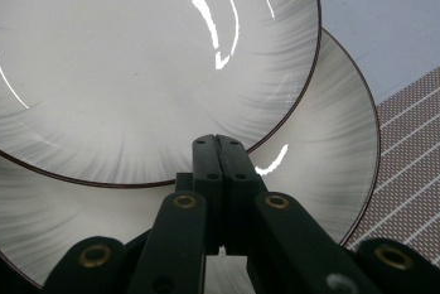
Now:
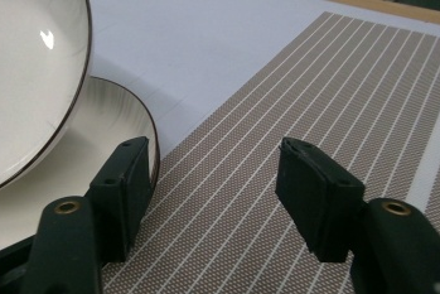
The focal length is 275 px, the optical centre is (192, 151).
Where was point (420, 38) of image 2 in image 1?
out of view
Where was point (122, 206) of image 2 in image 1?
on the gripper
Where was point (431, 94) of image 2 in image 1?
out of view
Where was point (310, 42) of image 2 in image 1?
out of view
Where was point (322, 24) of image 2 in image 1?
out of view
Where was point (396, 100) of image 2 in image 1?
out of view
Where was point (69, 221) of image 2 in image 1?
on the gripper
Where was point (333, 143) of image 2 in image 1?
out of view
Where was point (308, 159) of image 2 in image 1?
on the gripper
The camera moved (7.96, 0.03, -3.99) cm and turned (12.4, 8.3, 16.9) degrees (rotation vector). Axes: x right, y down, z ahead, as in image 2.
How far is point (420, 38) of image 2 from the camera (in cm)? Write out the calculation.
Match in image 1: out of view, so can't triangulate
Depth ≈ 30.0 cm
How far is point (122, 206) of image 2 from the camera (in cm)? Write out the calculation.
Match in image 1: it moves with the camera, so can't triangulate
Depth ≈ 7.5 cm
